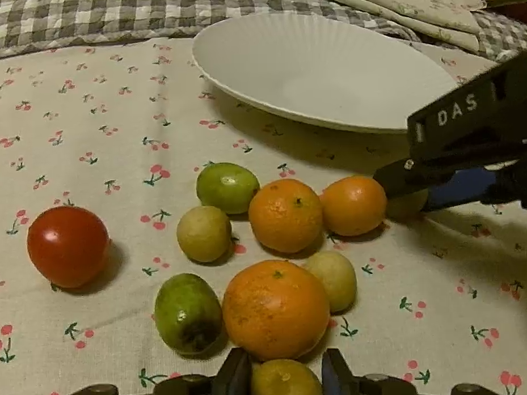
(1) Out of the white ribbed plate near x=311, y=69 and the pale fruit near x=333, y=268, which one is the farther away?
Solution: the white ribbed plate
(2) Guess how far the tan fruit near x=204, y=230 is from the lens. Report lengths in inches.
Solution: 7.6in
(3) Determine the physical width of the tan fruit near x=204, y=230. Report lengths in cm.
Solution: 2.6cm
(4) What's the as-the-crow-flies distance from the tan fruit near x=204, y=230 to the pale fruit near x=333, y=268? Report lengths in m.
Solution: 0.062m
